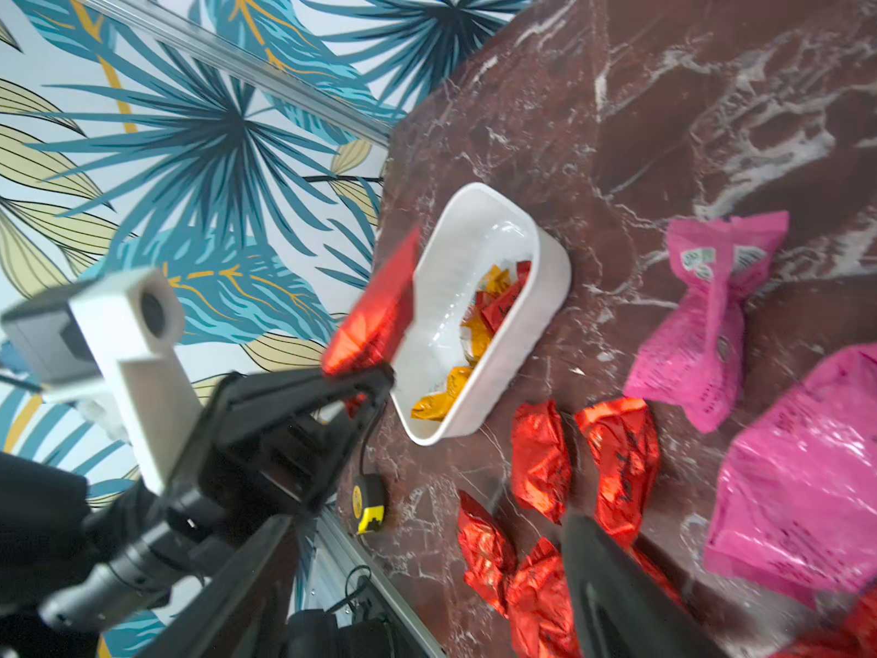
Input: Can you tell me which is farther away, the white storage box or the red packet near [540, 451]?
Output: the white storage box
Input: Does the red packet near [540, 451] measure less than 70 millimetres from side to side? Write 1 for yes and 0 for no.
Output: 1
